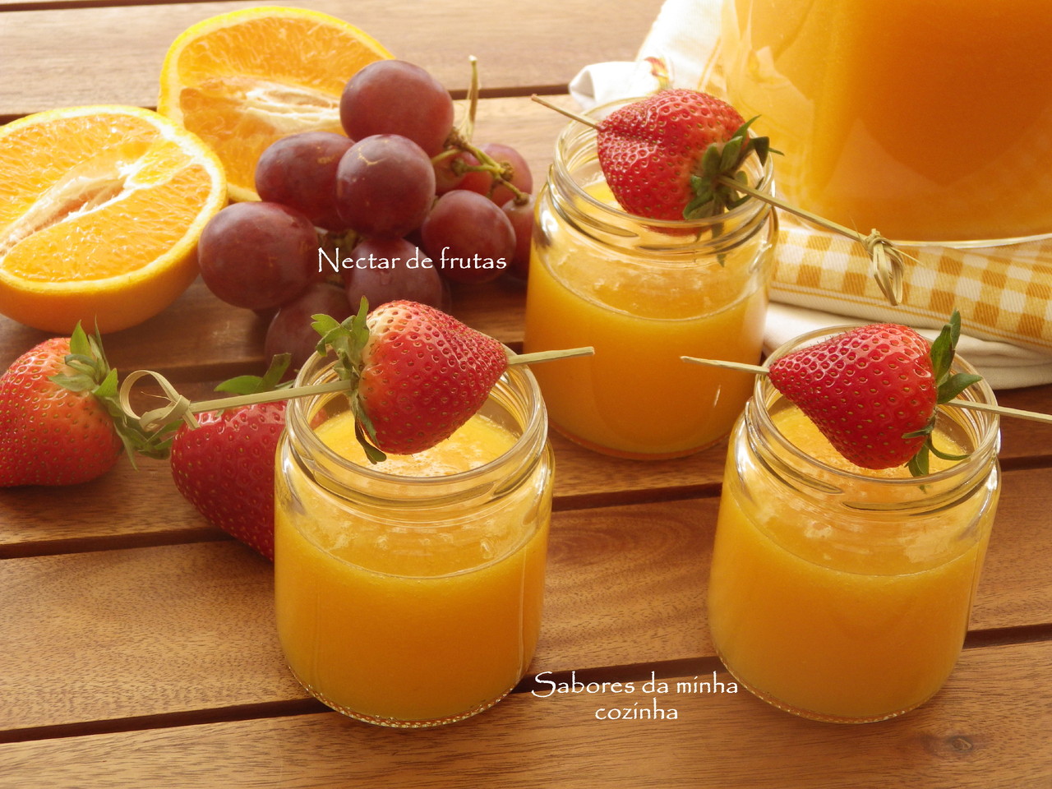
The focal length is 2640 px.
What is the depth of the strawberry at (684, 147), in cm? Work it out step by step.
Opposite edges: (597, 149), (770, 149)
Actual size ≈ 4.3 cm
Apparent size = 770 - 597 = 173 px
Distance = focal length × actual size / apparent size = 2640 × 4.3 / 173 = 65.6 cm
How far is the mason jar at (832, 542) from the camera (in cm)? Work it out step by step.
Opposite edges: (944, 407), (894, 717)
Actual size ≈ 7.7 cm
Apparent size = √((944 - 894)² + (717 - 407)²) = 314 px
Distance = focal length × actual size / apparent size = 2640 × 7.7 / 314 = 64.7 cm
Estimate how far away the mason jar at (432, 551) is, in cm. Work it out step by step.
Opposite edges: (507, 371), (507, 695)
Actual size ≈ 7.8 cm
Apparent size = 695 - 371 = 324 px
Distance = focal length × actual size / apparent size = 2640 × 7.8 / 324 = 63.6 cm
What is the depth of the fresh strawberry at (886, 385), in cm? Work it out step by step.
Opposite edges: (768, 378), (979, 378)
Actual size ≈ 4.7 cm
Apparent size = 979 - 768 = 211 px
Distance = focal length × actual size / apparent size = 2640 × 4.7 / 211 = 58.8 cm
